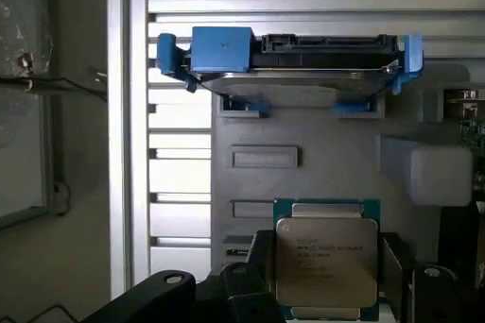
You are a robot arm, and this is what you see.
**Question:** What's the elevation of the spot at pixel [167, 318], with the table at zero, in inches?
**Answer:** Roughly 9.4 inches.

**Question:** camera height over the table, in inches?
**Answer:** Roughly 12.8 inches.

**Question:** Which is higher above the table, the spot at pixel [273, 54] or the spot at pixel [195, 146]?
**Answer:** The spot at pixel [273, 54].

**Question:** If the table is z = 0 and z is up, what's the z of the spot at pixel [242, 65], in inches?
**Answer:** Roughly 6.4 inches.

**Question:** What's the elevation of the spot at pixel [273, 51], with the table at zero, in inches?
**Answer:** Roughly 6.1 inches.

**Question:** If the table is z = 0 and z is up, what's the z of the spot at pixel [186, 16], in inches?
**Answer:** Roughly 0.0 inches.

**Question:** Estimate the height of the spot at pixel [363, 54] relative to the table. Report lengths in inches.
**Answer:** Roughly 6.2 inches.

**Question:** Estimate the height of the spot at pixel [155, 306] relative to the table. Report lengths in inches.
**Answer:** Roughly 9.6 inches.

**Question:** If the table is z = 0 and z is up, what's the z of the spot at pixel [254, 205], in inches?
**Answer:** Roughly 0.8 inches.

